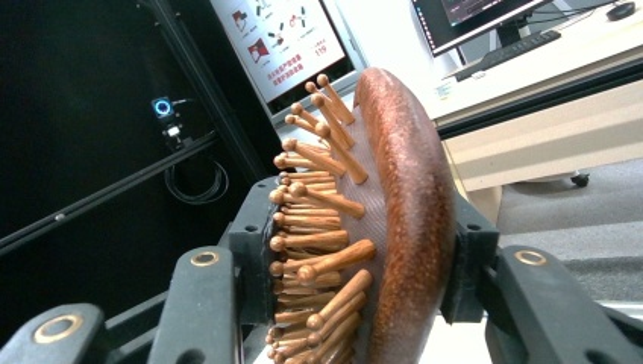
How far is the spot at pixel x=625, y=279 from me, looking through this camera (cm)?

About 105.3 cm

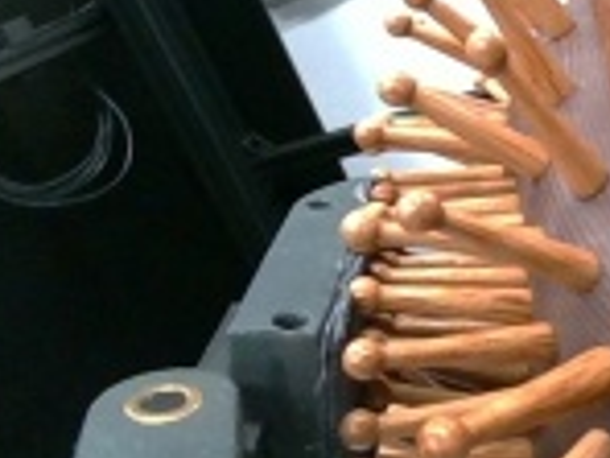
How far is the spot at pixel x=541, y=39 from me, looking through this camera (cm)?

About 9.5 cm

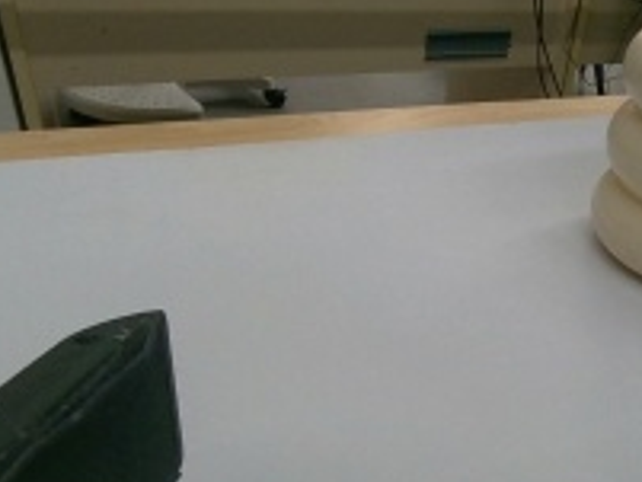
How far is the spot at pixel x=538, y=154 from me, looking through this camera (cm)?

About 40.4 cm

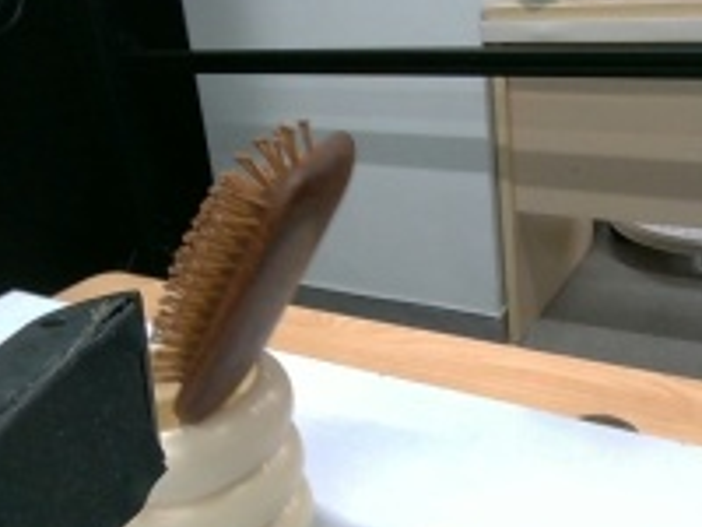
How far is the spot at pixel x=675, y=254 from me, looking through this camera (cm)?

About 197.9 cm

